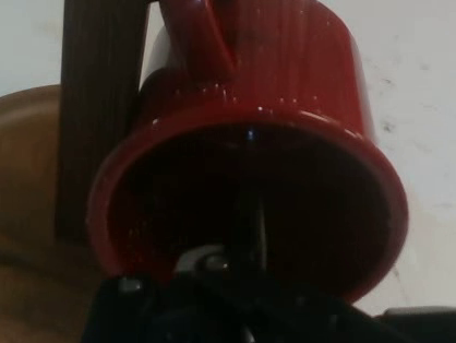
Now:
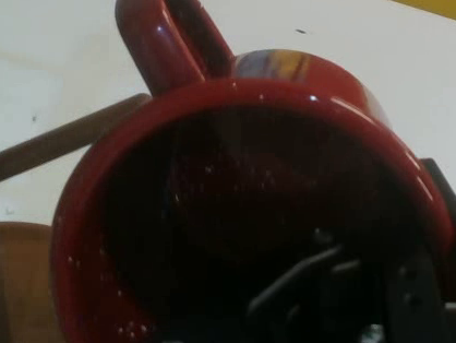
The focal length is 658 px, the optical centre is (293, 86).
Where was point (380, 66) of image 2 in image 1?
out of view
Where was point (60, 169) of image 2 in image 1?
hidden
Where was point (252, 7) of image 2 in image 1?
out of view
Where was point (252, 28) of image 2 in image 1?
out of view
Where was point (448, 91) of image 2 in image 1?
out of view
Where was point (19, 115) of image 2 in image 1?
out of view
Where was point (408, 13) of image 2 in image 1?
out of view
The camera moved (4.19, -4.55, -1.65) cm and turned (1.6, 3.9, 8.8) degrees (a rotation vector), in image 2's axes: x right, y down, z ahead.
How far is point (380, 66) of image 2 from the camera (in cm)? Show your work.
Match in image 1: out of view, so can't triangulate
Depth by eye ≈ 55.4 cm
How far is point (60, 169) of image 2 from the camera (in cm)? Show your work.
Match in image 1: hidden, so can't triangulate
Depth by eye ≈ 40.8 cm
